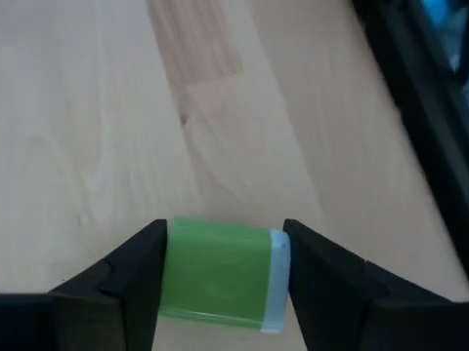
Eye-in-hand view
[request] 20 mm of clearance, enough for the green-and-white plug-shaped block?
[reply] No.
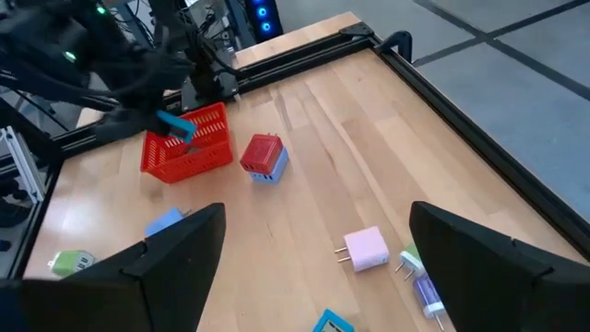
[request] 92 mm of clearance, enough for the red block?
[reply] Yes.
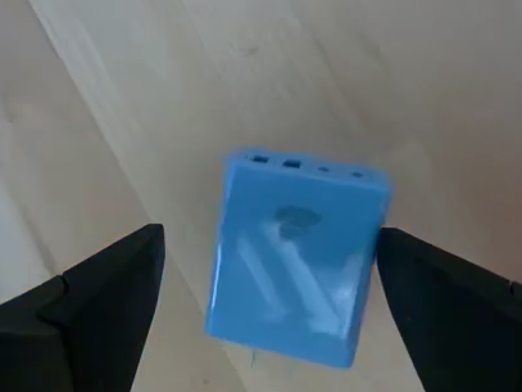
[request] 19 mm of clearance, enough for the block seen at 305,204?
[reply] No.
